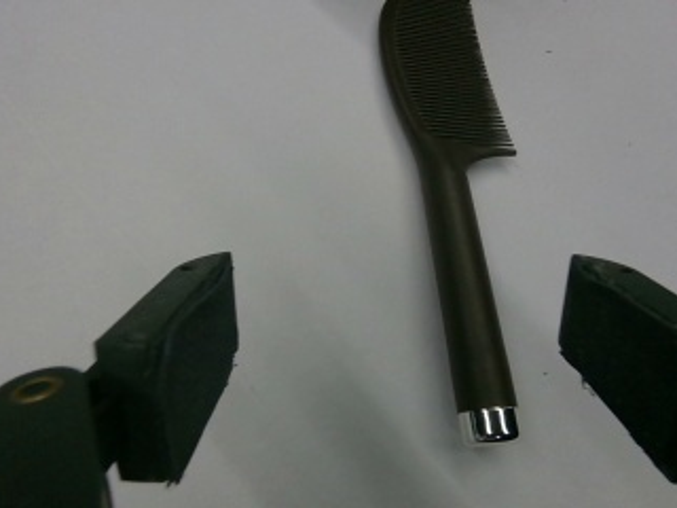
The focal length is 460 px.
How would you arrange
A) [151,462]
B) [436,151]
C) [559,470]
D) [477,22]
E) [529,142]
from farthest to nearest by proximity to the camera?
1. [477,22]
2. [529,142]
3. [436,151]
4. [559,470]
5. [151,462]

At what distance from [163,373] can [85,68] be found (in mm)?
182

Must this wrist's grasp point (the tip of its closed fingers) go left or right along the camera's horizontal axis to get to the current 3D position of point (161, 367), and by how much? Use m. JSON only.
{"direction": "left", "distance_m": 0.039}

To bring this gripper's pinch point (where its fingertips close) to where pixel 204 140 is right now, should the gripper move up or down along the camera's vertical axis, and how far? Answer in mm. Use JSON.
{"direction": "up", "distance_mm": 52}

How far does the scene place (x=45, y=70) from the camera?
19.4cm

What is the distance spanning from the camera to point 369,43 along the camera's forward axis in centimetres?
22.0

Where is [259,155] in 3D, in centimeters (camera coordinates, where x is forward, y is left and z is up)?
(18.9, 3.2, 4.0)

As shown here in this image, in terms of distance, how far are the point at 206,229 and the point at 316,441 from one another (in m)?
0.085

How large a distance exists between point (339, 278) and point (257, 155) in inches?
2.43

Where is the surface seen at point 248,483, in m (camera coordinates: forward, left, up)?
(0.142, 0.027, -0.070)

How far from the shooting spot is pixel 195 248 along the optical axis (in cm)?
17.0

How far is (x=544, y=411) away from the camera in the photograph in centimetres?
15.9

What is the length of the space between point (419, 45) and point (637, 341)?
0.595 feet

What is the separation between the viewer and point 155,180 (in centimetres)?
17.9

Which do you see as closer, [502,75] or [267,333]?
[267,333]

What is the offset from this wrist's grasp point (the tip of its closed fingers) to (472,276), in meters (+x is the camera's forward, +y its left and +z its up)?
(0.045, -0.032, -0.001)

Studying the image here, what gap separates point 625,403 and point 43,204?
0.616ft

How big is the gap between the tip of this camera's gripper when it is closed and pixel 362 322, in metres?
0.057

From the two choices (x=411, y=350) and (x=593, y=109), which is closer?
(x=411, y=350)

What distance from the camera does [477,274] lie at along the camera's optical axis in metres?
0.157

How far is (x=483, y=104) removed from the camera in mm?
207

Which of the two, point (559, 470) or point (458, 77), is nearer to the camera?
point (559, 470)

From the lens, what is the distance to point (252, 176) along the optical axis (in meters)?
0.184

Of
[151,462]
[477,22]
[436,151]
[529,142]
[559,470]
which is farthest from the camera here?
[477,22]

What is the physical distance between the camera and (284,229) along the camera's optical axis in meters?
0.177

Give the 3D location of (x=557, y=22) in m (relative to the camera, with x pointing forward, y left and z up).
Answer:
(0.242, -0.119, 0.126)

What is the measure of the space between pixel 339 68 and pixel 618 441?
18.9 cm
